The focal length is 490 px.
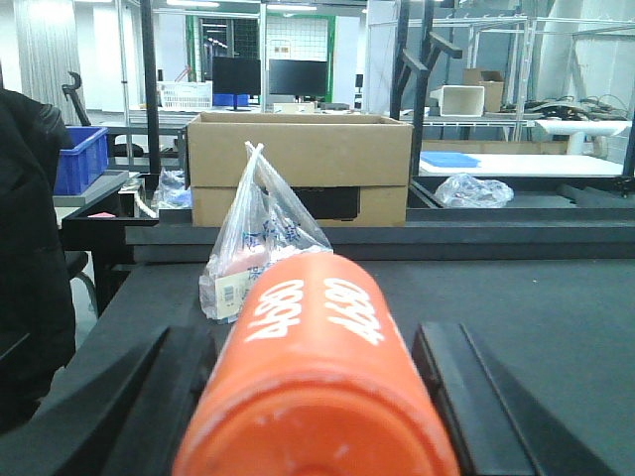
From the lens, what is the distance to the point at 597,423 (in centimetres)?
56.9

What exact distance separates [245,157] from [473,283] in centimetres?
49.9

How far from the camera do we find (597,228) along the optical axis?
1046mm

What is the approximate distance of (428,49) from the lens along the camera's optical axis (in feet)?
5.485

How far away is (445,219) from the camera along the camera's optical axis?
1.253 m

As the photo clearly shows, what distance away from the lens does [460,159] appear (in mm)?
2294

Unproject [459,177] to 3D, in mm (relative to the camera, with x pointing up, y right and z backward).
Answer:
(143, 565, -1794)

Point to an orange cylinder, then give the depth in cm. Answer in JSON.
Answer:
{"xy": [313, 388], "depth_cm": 8.0}

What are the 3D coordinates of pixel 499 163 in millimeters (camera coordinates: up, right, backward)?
(250, 920, -2328)

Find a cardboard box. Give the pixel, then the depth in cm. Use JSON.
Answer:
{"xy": [299, 169], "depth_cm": 96.8}

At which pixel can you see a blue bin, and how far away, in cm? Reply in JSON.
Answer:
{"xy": [80, 160], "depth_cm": 150.2}

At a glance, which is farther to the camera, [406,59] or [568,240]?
[406,59]

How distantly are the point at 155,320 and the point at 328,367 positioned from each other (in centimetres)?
74.3

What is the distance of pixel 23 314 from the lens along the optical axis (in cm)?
99.2

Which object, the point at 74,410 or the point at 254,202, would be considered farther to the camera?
the point at 254,202

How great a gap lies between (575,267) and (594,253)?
80mm

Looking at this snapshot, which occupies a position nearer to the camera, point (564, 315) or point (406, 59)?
point (564, 315)

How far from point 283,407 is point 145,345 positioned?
0.032m

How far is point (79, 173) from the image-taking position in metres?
1.493

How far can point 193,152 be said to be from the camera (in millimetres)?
913
